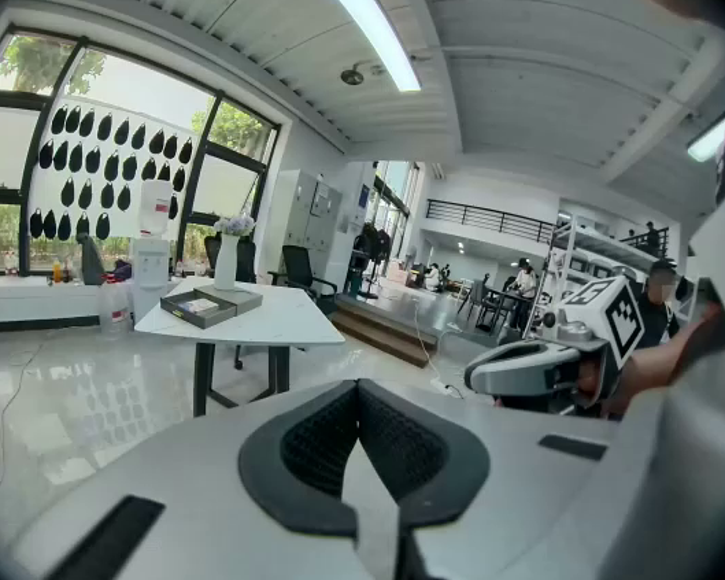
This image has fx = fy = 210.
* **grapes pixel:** not found
